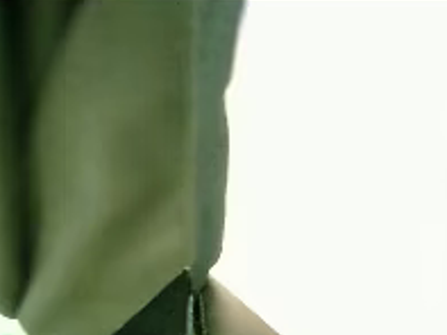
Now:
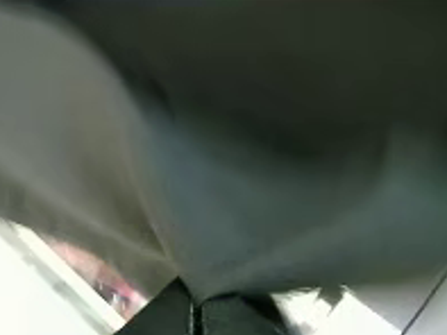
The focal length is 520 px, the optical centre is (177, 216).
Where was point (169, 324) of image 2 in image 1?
on the gripper
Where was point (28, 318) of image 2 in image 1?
out of view
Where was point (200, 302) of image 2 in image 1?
on the gripper
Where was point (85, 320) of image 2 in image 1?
out of view
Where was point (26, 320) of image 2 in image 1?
out of view
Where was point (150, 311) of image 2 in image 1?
on the gripper
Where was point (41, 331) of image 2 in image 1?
out of view
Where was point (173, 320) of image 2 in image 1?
on the gripper
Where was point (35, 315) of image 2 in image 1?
out of view
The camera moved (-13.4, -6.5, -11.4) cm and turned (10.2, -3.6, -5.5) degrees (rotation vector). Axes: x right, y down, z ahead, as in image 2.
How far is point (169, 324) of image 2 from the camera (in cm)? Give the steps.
Match in image 1: it moves with the camera, so can't triangulate
Depth by eye ≈ 12.3 cm
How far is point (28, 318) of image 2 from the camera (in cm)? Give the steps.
Match in image 1: out of view, so can't triangulate
Depth by eye ≈ 57.9 cm
